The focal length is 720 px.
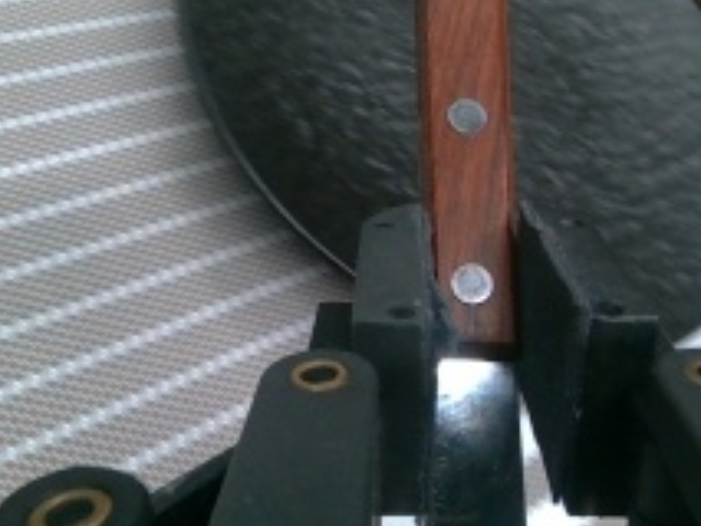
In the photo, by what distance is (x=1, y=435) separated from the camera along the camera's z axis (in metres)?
0.155

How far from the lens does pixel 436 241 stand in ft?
0.316

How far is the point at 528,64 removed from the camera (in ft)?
0.812

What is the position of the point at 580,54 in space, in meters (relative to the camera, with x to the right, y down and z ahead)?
(0.086, -0.077, 0.258)

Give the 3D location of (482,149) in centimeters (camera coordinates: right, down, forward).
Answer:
(1.8, -1.6, 9.8)

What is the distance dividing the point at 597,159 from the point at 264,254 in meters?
0.121

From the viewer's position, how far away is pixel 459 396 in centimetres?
9.1

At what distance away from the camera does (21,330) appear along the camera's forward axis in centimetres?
16.4

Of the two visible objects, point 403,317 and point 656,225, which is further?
point 656,225

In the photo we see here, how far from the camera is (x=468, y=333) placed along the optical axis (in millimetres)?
93

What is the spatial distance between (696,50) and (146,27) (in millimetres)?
202

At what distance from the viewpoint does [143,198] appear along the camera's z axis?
18.7cm

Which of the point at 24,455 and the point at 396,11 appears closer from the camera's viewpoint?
the point at 24,455

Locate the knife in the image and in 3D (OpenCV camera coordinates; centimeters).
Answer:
(459,24), at (1.6, -3.5, 10.3)

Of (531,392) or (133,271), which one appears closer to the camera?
(531,392)

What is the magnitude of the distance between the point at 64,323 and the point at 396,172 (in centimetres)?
9.5

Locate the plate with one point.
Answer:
(640, 110)

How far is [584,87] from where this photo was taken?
0.252 metres
